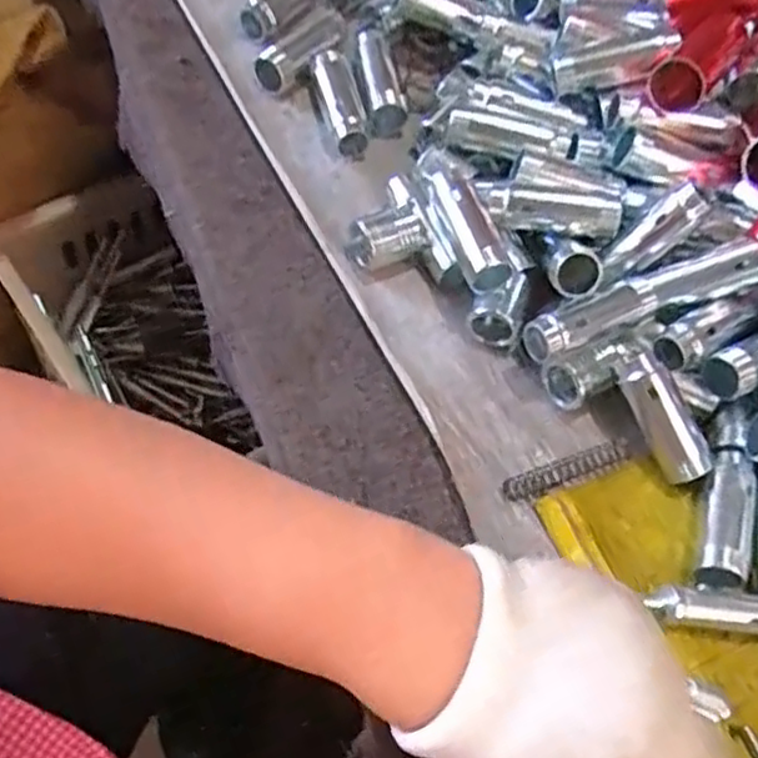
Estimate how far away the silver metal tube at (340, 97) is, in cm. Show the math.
Endpoints: (323, 50), (356, 159)
True size ≈ 7.0 cm
Apparent size = √((356 - 323)² + (159 - 50)²) = 114 px
Focal length ≈ 800 px
Depth = focal length · true size / apparent size = 800 · 7.0 / 114 = 49.1 cm
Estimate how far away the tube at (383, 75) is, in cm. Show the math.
Endpoints: (365, 26), (392, 138)
True size ≈ 7.3 cm
Apparent size = √((392 - 365)² + (138 - 26)²) = 115 px
Depth = focal length · true size / apparent size = 800 · 7.3 / 115 = 50.8 cm
